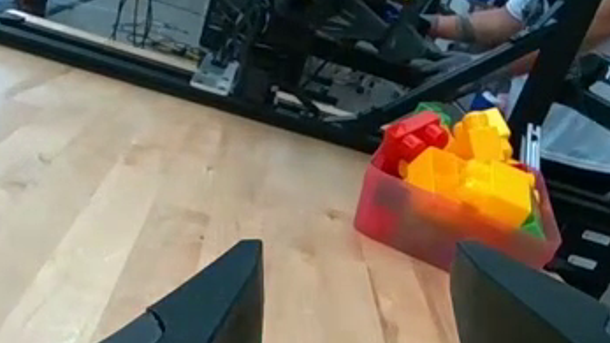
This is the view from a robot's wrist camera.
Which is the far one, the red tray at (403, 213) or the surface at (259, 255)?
The red tray at (403, 213).
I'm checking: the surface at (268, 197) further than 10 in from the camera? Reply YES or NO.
YES.
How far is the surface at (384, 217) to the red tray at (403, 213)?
0.8 in.
